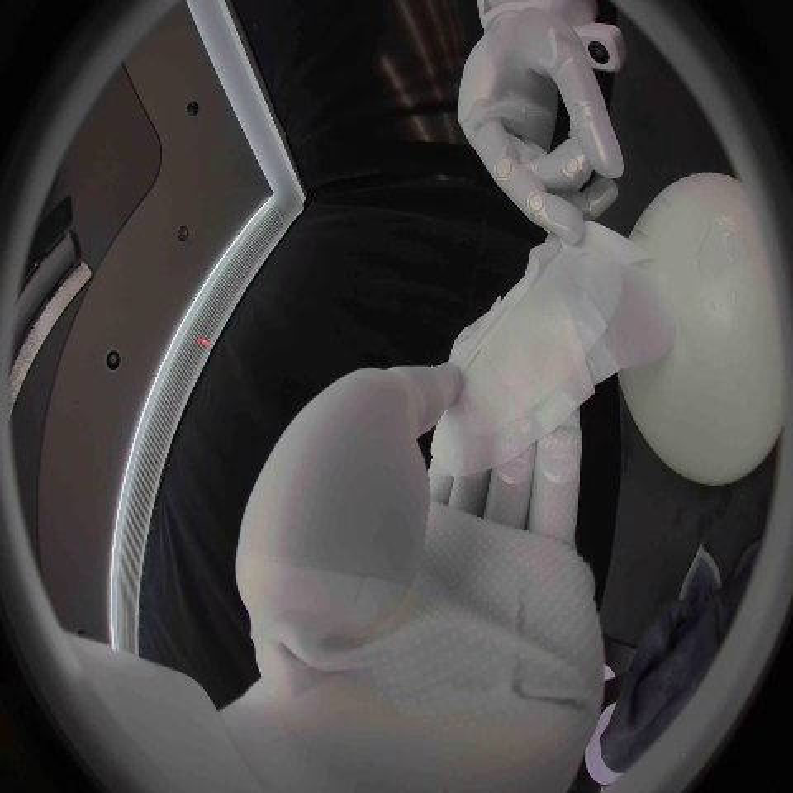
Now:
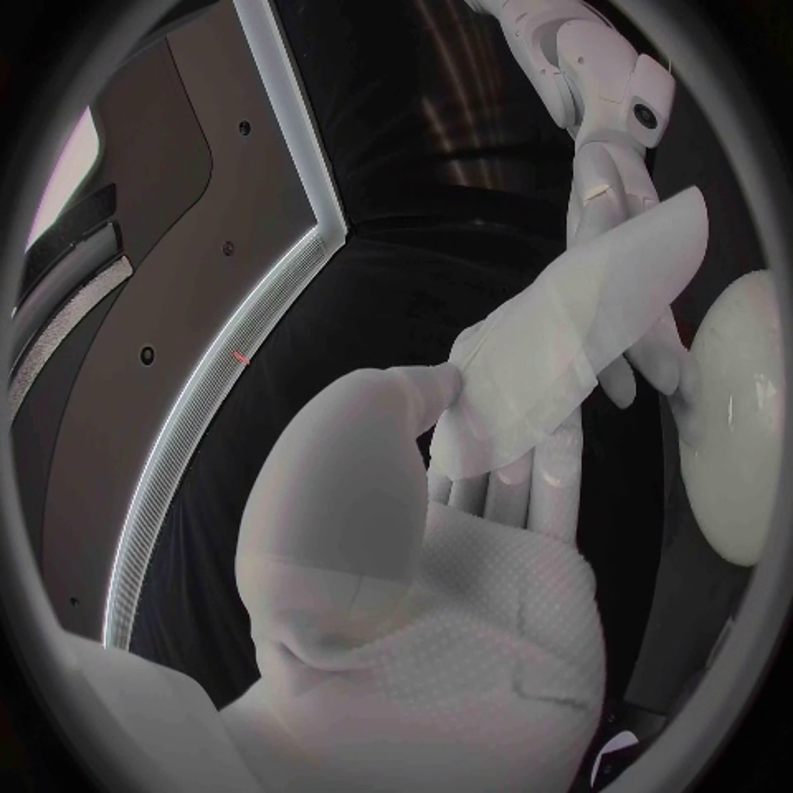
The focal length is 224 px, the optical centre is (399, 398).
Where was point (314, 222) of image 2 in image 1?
[270, 193]
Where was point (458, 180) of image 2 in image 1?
[420, 136]
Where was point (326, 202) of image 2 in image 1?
[281, 171]
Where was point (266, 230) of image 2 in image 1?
[221, 208]
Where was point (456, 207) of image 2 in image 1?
[415, 163]
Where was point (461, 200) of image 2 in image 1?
[420, 156]
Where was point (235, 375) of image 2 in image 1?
[202, 362]
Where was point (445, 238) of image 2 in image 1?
[404, 196]
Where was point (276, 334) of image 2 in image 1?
[239, 313]
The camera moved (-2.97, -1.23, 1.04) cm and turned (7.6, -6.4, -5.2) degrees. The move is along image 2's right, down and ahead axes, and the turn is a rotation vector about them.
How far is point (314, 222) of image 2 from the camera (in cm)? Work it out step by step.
In image 1: (270, 193)
Lens distortion: too large to triangulate
Estimated depth ≈ 120.5 cm
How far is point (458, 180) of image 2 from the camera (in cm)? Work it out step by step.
In image 1: (420, 136)
Lens distortion: too large to triangulate
Estimated depth ≈ 91.4 cm
